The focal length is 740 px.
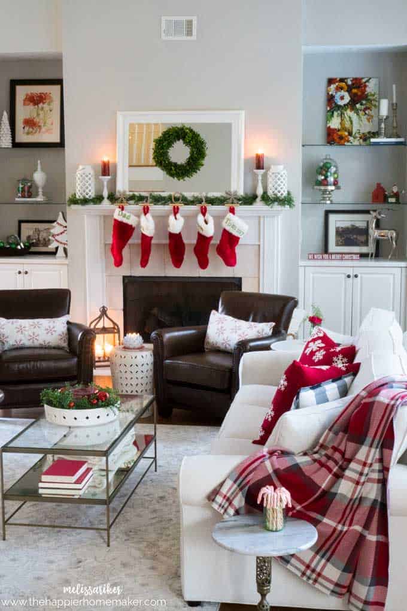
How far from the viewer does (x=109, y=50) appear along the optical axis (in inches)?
232

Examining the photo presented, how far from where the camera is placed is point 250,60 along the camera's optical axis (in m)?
5.81

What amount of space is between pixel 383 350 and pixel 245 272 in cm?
308

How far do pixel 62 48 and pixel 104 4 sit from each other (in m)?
0.48

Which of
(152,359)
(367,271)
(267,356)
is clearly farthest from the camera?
(367,271)

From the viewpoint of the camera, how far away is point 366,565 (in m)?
2.28

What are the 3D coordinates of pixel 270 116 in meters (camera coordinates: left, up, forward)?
(-0.53, 1.49, 5.85)

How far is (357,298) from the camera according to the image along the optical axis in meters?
6.04

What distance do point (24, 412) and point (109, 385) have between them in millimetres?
936

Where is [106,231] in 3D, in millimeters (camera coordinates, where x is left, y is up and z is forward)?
(802, 609, 6117)

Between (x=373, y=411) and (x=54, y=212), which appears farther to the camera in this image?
(x=54, y=212)

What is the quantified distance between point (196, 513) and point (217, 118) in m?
4.03

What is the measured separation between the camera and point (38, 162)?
658 centimetres

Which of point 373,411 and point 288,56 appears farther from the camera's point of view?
point 288,56

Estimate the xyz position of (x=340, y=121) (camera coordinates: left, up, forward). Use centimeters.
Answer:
(-117, 157, 634)

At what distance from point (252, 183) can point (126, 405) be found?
278 cm

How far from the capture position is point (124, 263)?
6.14m

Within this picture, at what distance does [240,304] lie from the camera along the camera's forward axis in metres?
5.08

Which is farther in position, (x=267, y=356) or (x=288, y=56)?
(x=288, y=56)

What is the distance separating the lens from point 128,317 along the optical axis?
244 inches

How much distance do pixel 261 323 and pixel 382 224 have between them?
212 cm

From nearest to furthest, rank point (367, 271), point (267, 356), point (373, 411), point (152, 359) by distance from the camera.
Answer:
point (373, 411) < point (267, 356) < point (152, 359) < point (367, 271)

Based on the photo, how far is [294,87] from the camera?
19.0 ft
